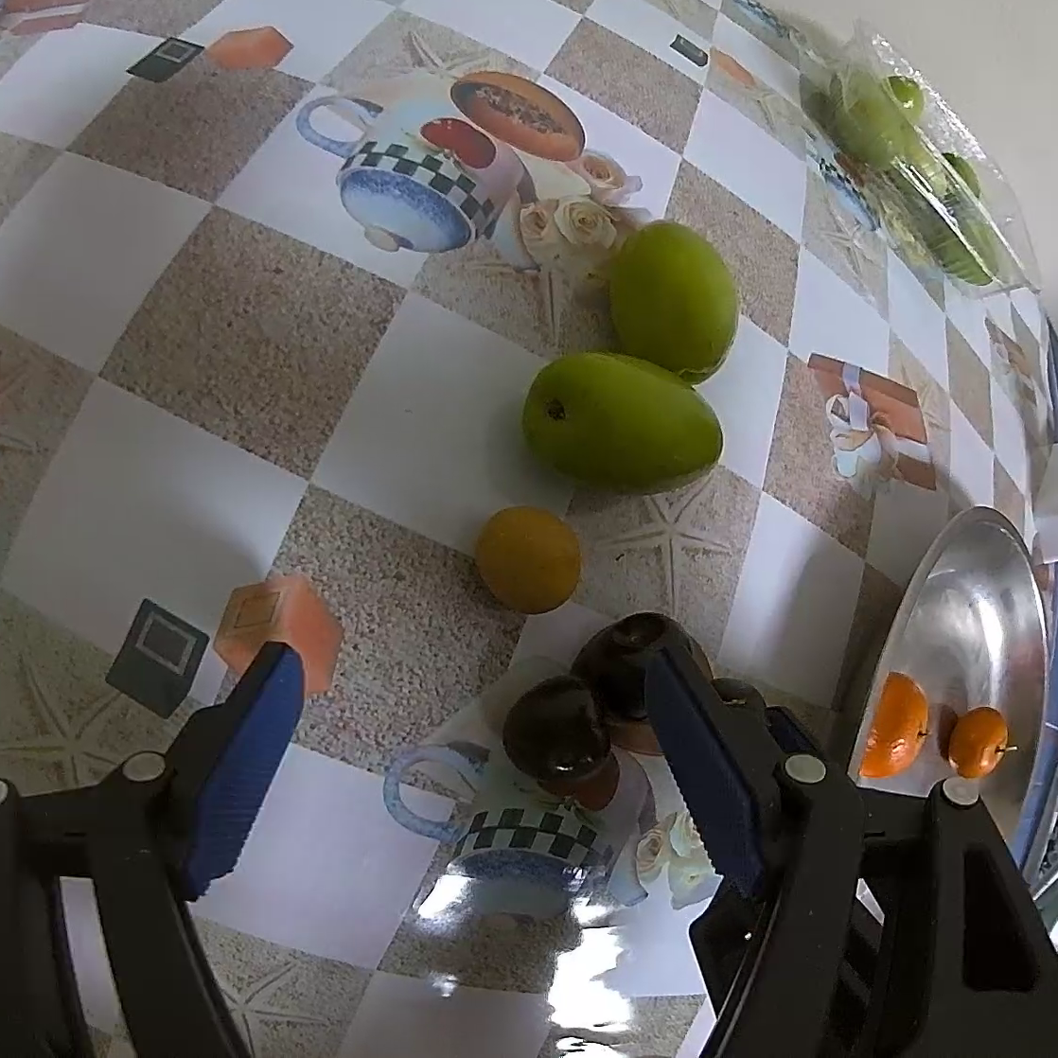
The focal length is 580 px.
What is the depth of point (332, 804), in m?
0.130
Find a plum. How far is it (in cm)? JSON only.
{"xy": [556, 734], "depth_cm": 13.1}
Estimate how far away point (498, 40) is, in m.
0.186
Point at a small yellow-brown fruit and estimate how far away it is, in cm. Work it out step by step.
Pixel: (528, 559)
Edges: (528, 505), (528, 615)
Span in the image = 615 − 505 = 110 px
True span ≈ 2.6 cm
Depth = focal length × true span / span in the image = 580 × 2.6 / 110 = 13.7 cm
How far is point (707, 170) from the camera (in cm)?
20.4
